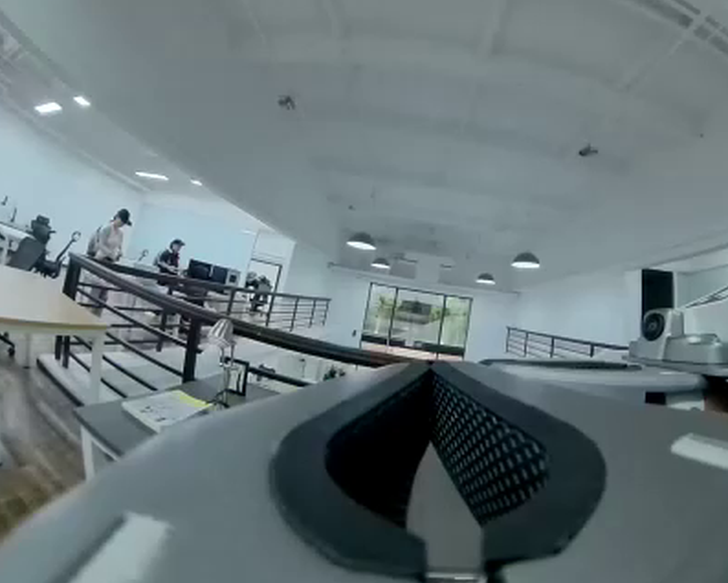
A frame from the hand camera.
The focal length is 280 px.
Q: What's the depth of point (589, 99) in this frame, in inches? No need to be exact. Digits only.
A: 70
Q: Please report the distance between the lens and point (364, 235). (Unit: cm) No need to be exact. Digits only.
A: 480
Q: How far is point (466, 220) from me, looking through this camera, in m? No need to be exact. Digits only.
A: 5.51
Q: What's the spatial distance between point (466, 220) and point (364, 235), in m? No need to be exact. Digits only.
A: 2.38
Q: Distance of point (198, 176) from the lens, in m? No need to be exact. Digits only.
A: 2.89
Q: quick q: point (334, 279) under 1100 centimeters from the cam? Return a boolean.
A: true
